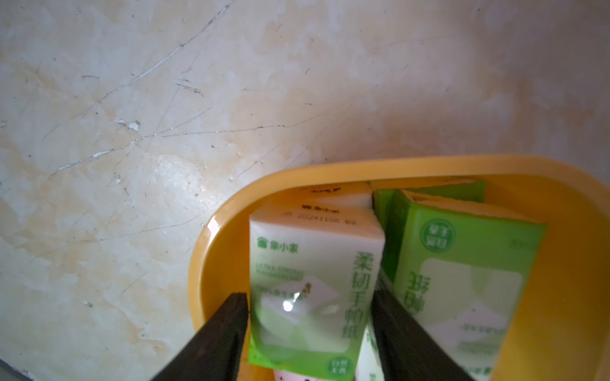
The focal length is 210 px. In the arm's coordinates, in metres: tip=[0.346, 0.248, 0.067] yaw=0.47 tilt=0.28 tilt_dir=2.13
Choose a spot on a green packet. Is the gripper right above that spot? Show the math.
Green packet: at (316, 246)
Spot straight below the gripper: (306, 310)
Error right in the picture ≈ 0.003 m
Error up in the picture ≈ 0.033 m
Picture right, in the arm's axes = (cos(yaw), sin(yaw)) = (cos(0.47), sin(0.47)) = (0.892, 0.453)
Picture up, in the arm's axes = (-sin(yaw), cos(yaw)) = (-0.453, 0.892)
Move = error right × picture right + error up × picture up = 0.003 × (0.892, 0.453) + 0.033 × (-0.453, 0.892) = (-0.012, 0.031) m
New position = tip + move = (0.346, 0.248) + (-0.012, 0.031) = (0.334, 0.279) m
Distance to move = √((-0.012)² + 0.031²) = 0.033 m
Lined up (within 0.02 m)? 0.033 ≥ 0.02, so no
